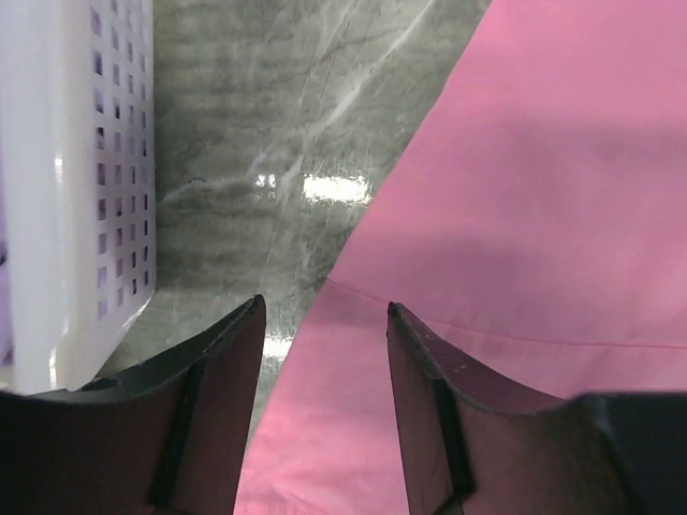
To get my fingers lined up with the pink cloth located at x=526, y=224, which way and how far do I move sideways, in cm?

8.1 to the right

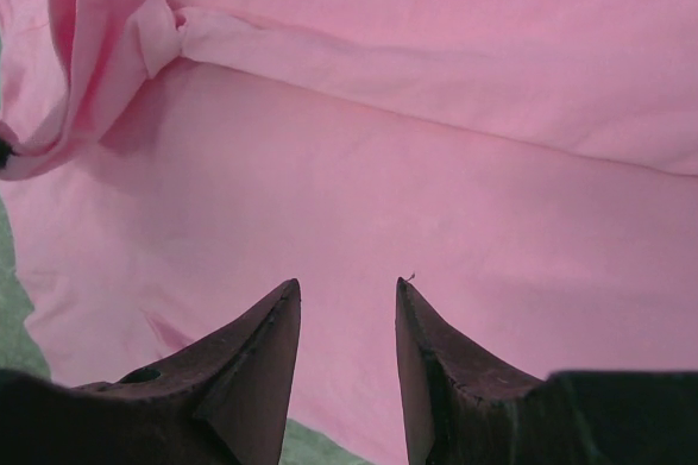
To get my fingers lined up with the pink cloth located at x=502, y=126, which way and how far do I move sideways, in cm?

7.2 to the right

